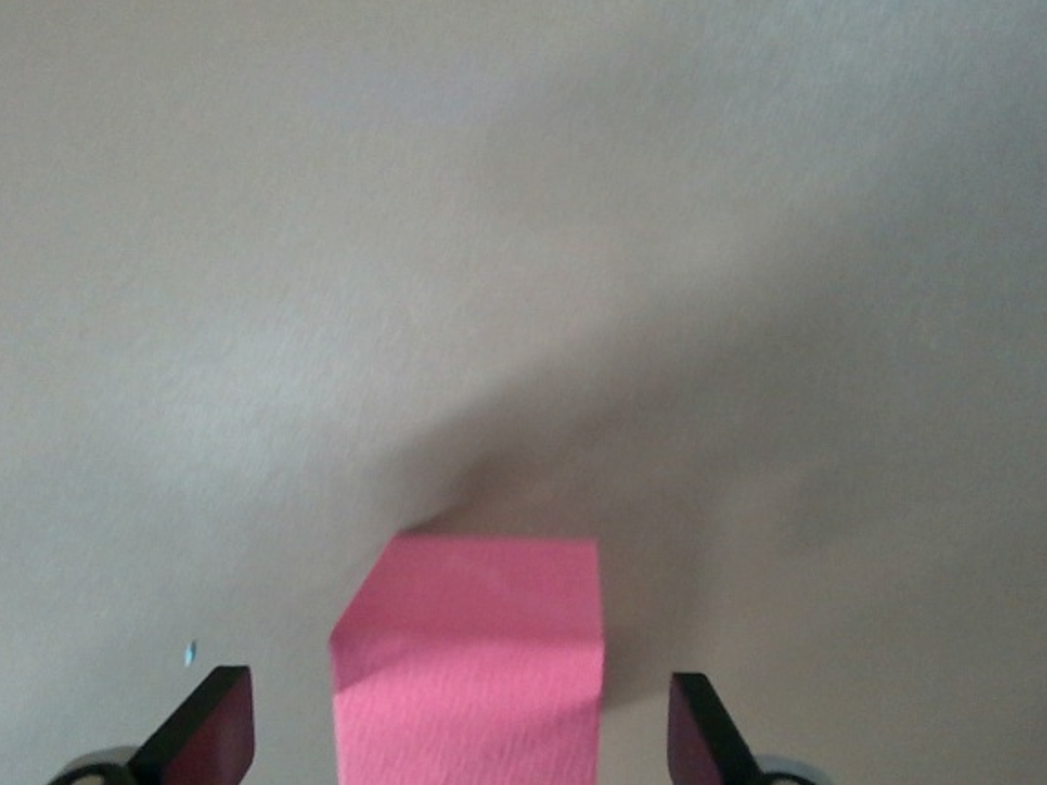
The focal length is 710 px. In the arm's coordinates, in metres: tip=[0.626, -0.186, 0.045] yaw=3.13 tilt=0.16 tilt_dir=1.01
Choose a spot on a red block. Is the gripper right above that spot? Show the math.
Red block: at (466, 716)
Where the gripper would land: (461, 708)
Gap right in the picture: about 0.003 m
Gap up in the picture: about 0.003 m
Picture right, in the arm's axes = (cos(yaw), sin(yaw)) = (cos(3.13), sin(3.13)) = (-1.000, 0.012)
Picture up, in the arm's axes = (-sin(yaw), cos(yaw)) = (-0.012, -1.000)
Move = gap right * picture right + gap up * picture up = 0.003 * (-1.000, 0.012) + 0.003 * (-0.012, -1.000) = (-0.003, -0.003) m
Target = tip + move = (0.626, -0.186) + (-0.003, -0.003) = (0.623, -0.189) m
Length of the move = sqrt((-0.003)^2 + (-0.003)^2) = 0.004 m
Lined up (within 0.02 m)? 0.004 < 0.02, so yes
